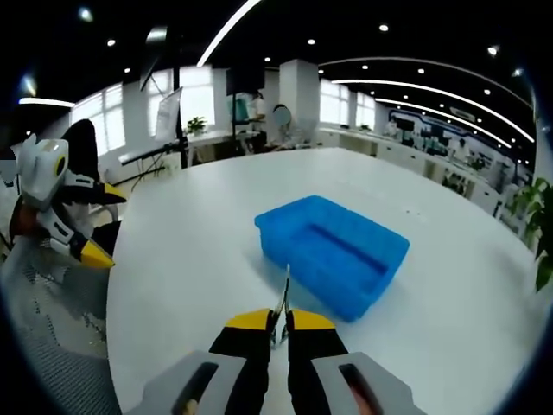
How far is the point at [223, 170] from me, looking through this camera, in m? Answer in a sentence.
It's about 0.60 m away.
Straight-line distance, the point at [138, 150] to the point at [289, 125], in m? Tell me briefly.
1.82 m
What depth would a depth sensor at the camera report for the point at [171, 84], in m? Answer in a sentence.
It's about 2.66 m away.
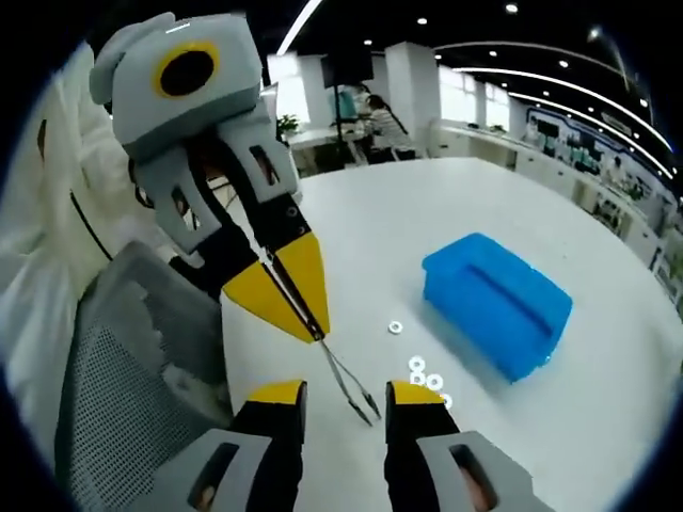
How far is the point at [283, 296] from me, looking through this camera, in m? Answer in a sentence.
It's about 0.10 m away.
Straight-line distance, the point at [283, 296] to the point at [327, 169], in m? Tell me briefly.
2.69 m
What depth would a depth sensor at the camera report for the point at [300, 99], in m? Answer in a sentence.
It's about 3.22 m away.
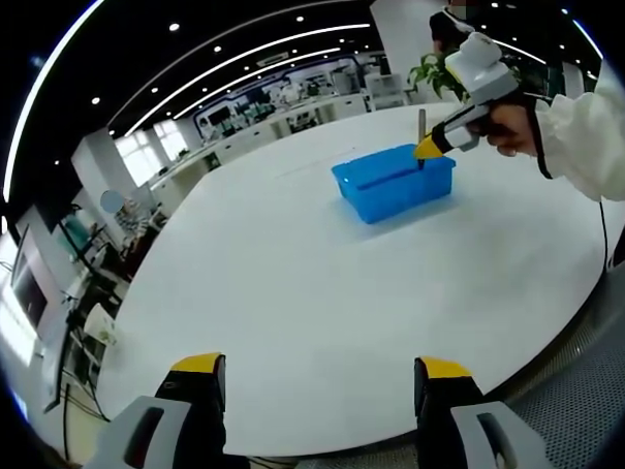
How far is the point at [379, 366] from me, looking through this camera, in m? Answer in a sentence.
It's about 0.15 m away.
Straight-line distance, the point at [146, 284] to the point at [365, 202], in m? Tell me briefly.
0.50 m
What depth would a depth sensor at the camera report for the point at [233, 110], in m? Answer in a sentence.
It's about 4.64 m away.
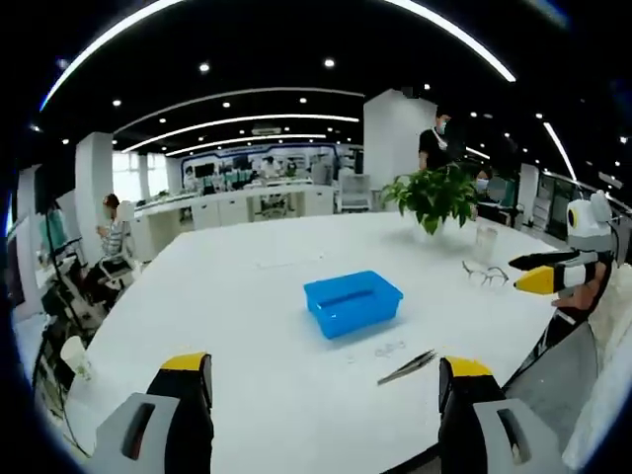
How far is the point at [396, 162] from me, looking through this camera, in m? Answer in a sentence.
It's about 3.07 m away.
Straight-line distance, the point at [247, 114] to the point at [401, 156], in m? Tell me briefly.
3.42 m
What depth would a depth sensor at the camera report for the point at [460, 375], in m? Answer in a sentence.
It's about 0.07 m away.
